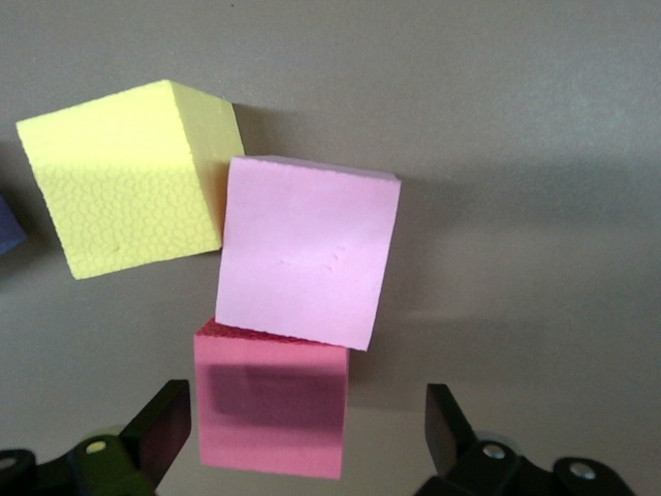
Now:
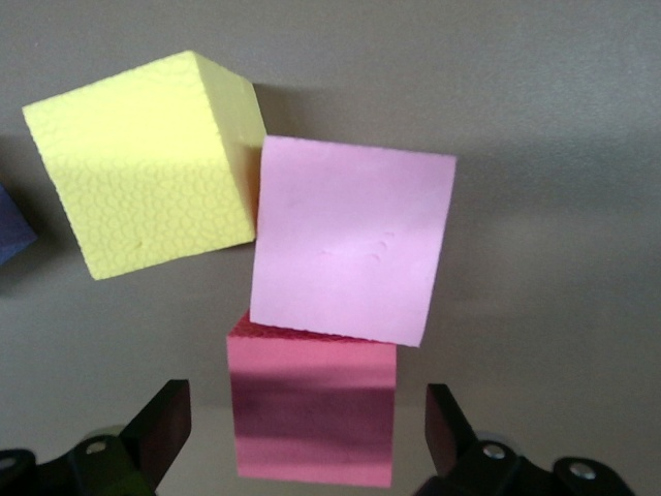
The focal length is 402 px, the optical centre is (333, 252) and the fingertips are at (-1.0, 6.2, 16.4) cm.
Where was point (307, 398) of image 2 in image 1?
[266, 394]
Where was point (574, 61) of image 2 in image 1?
[524, 96]
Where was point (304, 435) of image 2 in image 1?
[262, 429]
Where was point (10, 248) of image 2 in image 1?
[1, 246]
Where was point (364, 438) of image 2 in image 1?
[316, 434]
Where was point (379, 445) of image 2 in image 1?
[330, 441]
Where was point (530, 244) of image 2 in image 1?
[483, 260]
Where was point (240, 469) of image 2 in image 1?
[203, 458]
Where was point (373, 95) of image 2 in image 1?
[342, 118]
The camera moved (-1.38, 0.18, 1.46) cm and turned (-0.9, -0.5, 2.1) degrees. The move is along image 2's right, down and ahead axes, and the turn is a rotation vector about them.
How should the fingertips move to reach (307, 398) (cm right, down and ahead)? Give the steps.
Same point in image 1: (266, 394)
Lens distortion: small
With the camera's turn undone = (266, 394) rotated by (0.9, 0.5, -2.1) degrees = (275, 389)
Shift in x = 275 - 307 = -32 px
Pixels from centre = 275 - 333 = -58 px
Depth = (focal length * move right - pixels from centre * move ahead) / shift = (402 * (-1.38) - (-58) * 1.46) / (-32) = (-554.76 - (-84.68)) / (-32) = -470.08 / (-32) = 14.7 cm
Right of the camera = (x - centre x) * depth / focal length = (307 - 333) * 14.7 / 402 = -1.0 cm
Down from the camera = (y - centre y) * depth / focal length = (398 - 252) * 14.7 / 402 = 5.3 cm
Offset = (right, down, depth) - fingertips = (-1.0, 5.3, 14.7) - (-1.0, 6.2, 16.4) = (0.0, -0.9, -1.7) cm
Between the fingers? yes
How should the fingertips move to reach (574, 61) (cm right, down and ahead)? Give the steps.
Same point in image 1: (524, 96)
Lens distortion: small
With the camera's turn undone = (524, 96) rotated by (0.9, 0.5, -2.1) degrees = (524, 81)
Shift in x = 524 - 574 = -50 px
Pixels from centre = 524 - 333 = 191 px
Depth = (focal length * move right - pixels from centre * move ahead) / shift = (402 * (-1.38) - 191 * 1.46) / (-50) = (-554.76 - 278.86) / (-50) = -833.62 / (-50) = 16.7 cm
Right of the camera: about 10.2 cm
Down from the camera: about -8.0 cm
Offset = (right, down, depth) - fingertips = (10.2, -8.0, 16.7) - (-1.0, 6.2, 16.4) = (11.2, -14.2, 0.3) cm
Between the fingers? no
